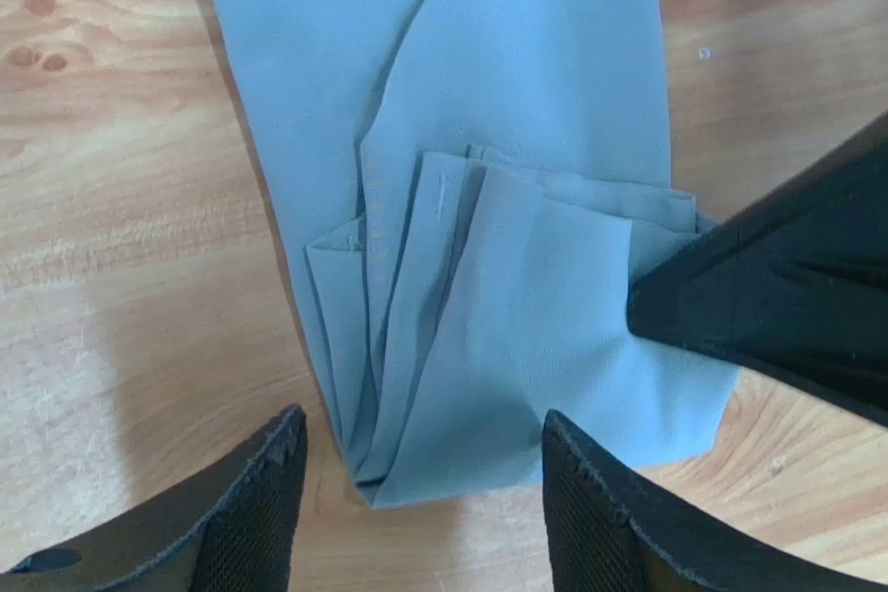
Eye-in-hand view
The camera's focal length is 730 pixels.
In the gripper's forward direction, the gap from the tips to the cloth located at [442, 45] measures 7 cm.
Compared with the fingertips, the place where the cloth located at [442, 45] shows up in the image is higher.
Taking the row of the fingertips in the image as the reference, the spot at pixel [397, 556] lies below it.
